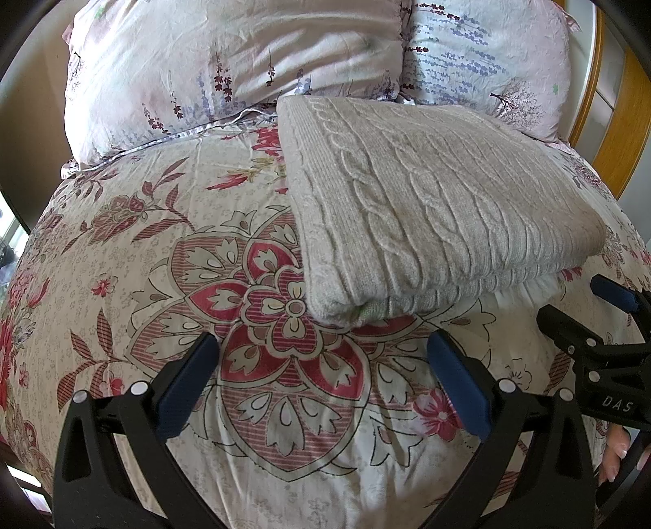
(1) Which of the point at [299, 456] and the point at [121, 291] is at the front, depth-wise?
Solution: the point at [299, 456]
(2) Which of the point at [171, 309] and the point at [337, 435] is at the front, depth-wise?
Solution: the point at [337, 435]
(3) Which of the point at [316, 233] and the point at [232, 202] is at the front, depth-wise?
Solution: the point at [316, 233]
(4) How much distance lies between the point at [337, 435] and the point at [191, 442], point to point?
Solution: 6.3 cm
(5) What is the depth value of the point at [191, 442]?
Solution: 7.6 cm
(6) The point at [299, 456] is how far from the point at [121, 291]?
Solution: 14.3 cm
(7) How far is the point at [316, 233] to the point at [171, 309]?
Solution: 9.2 cm
